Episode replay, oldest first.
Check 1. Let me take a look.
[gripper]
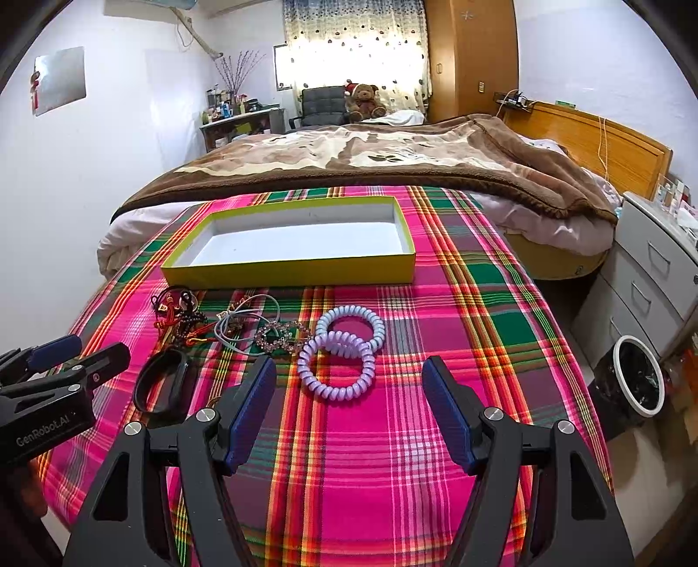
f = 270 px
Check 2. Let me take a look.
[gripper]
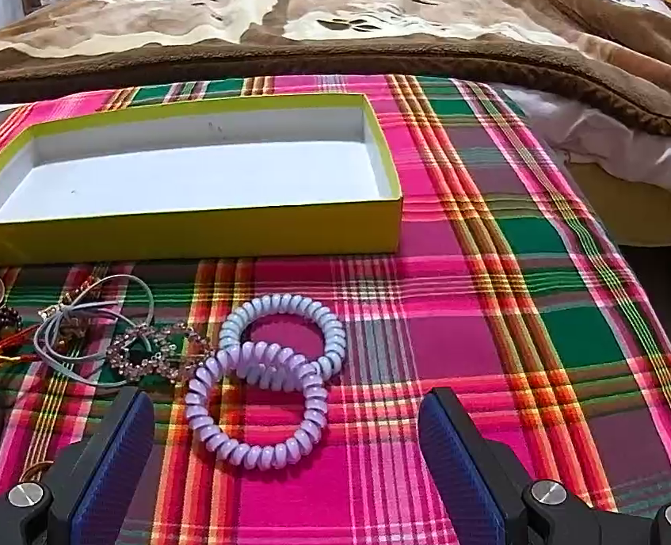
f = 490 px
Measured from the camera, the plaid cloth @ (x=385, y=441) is 0.178 m away.
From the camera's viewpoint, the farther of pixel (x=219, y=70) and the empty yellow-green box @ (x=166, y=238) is pixel (x=219, y=70).
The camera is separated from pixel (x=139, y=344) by 0.198 m.
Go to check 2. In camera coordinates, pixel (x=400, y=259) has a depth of 0.257 m.
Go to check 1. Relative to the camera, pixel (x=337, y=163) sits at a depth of 0.782 m.
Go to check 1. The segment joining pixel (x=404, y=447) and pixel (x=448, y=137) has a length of 1.635 m.
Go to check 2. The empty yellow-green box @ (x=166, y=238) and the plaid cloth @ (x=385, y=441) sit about 0.149 m from each other.
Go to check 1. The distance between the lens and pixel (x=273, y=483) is 0.126 m.
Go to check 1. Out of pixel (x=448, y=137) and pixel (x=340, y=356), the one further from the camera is pixel (x=448, y=137).
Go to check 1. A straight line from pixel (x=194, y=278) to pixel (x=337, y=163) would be 0.670 m long.
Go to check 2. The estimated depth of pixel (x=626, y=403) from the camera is 0.187 m.
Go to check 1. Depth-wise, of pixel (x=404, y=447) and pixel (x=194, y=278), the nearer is pixel (x=404, y=447).
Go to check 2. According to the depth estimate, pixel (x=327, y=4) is 1.085 m from the camera.
